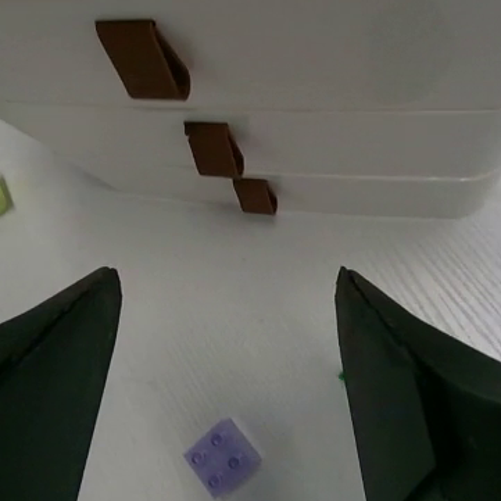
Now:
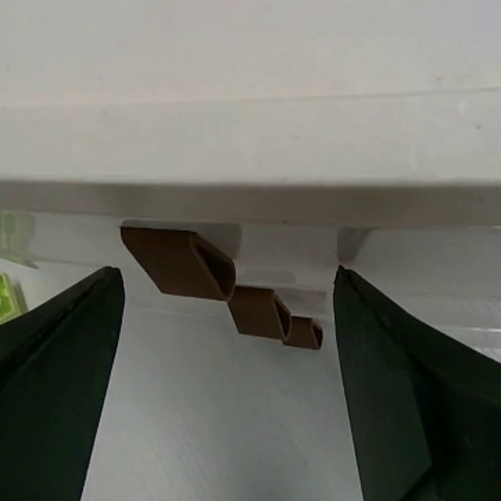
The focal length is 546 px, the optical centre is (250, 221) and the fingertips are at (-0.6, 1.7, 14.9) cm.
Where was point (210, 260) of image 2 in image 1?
[168, 62]
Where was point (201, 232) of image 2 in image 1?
[159, 22]
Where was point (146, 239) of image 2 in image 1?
[117, 34]
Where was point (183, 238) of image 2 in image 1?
[145, 28]
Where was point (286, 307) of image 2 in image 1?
[240, 151]
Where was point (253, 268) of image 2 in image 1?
[206, 91]
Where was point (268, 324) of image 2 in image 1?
[224, 158]
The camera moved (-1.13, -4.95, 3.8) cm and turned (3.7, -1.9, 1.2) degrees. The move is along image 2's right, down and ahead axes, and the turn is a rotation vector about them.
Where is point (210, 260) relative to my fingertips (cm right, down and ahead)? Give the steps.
In image 1: (168, 62)
Lens distortion: small
Without the rotation = (168, 62) rotated by (-3.7, 1.9, -1.2) degrees = (185, 102)
Disparity in y = 102 - 260 = -158 px
Pixels from centre = 102 - 221 = -119 px
Depth = (focal length · move down - pixels from centre · move ahead) / disparity = (546 · (-4.95) - (-119) · 3.8) / (-158) = (-2702.7 - (-452.2)) / (-158) = -2250.5 / (-158) = 14.2 cm
Right of the camera = (x - centre x) · depth / focal length = (210 - 250) · 14.2 / 546 = -1.0 cm
Down from the camera = (y - centre y) · depth / focal length = (260 - 221) · 14.2 / 546 = 1.0 cm
From the fingertips = (right, down, depth) - fingertips = (-1.0, 1.0, 14.2) - (-0.6, 1.7, 14.9) = (-0.4, -0.7, -0.7) cm
Between the fingers? yes
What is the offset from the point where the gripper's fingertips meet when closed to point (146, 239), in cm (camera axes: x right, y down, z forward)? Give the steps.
In image 1: (117, 34)
Lens distortion: small
Without the rotation = (117, 34) rotated by (-3.7, 1.9, -1.2) degrees = (135, 76)
Disparity in y = 76 - 239 = -163 px
Pixels from centre = 76 - 221 = -145 px
Depth = (focal length · move down - pixels from centre · move ahead) / disparity = (546 · (-4.95) - (-145) · 3.8) / (-163) = (-2702.7 - (-551)) / (-163) = -2151.7 / (-163) = 13.2 cm
Right of the camera = (x - centre x) · depth / focal length = (146 - 250) · 13.2 / 546 = -2.5 cm
Down from the camera = (y - centre y) · depth / focal length = (239 - 221) · 13.2 / 546 = 0.4 cm
From the fingertips = (right, down, depth) - fingertips = (-2.5, 0.4, 13.2) - (-0.6, 1.7, 14.9) = (-1.9, -1.3, -1.7) cm
Between the fingers? no
